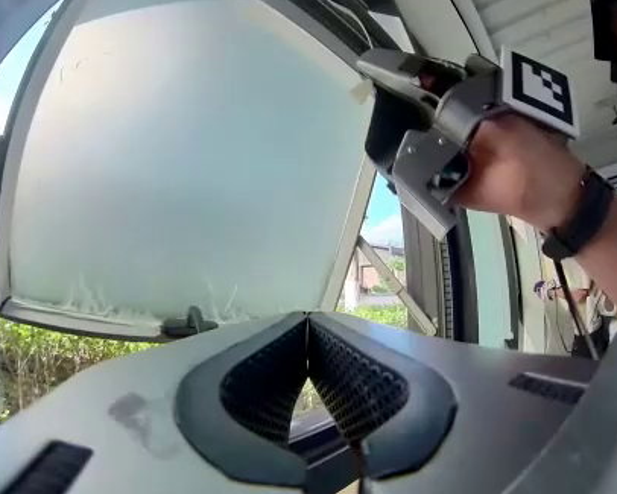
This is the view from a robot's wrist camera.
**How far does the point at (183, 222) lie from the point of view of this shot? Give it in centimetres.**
40.7 centimetres from the camera.

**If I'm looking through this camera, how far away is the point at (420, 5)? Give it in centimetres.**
Roughly 71.9 centimetres from the viewpoint.

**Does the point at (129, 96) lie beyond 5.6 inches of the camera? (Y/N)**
Y.

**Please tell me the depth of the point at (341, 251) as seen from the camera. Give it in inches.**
The point at (341, 251) sits about 26.7 inches away.

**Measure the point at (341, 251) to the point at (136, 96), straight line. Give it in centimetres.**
roughly 61.8 centimetres

